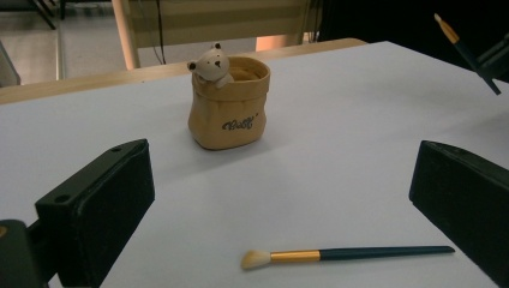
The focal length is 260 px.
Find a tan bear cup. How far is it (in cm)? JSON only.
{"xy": [227, 121], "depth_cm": 25.2}
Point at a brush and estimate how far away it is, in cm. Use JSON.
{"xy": [257, 258], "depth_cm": 17.9}
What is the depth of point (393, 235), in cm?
21.0
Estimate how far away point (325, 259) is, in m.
0.186
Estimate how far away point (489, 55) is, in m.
0.315
